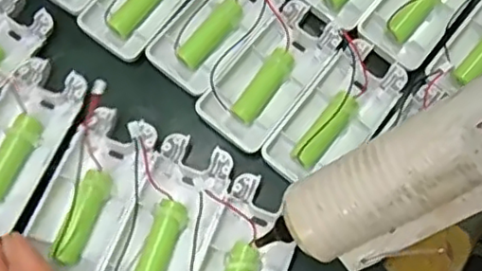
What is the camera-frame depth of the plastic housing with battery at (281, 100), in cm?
36.8
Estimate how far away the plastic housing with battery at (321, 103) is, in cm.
36.2
